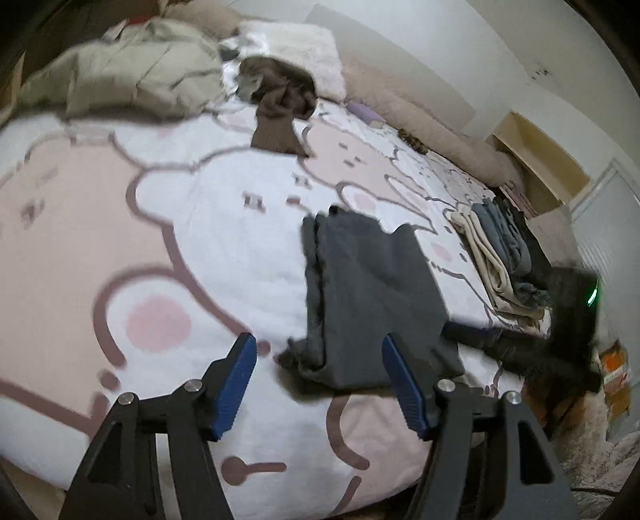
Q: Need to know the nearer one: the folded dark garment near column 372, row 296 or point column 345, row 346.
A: Depth-wise, of the folded dark garment near column 372, row 296 and point column 345, row 346, the nearer is point column 345, row 346.
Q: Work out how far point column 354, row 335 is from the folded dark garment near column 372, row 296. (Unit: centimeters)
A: Between point column 354, row 335 and the folded dark garment near column 372, row 296, the distance is 5.2 cm.
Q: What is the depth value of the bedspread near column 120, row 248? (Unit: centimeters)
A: The bedspread near column 120, row 248 appears at a camera distance of 14.8 cm.
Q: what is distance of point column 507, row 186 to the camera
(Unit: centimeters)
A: The estimated depth of point column 507, row 186 from the camera is 114.4 cm.
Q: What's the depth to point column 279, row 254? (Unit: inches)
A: Looking through the camera, point column 279, row 254 is about 9.1 in away.
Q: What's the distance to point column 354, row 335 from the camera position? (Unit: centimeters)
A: The camera sees point column 354, row 335 at a depth of 19.2 cm.
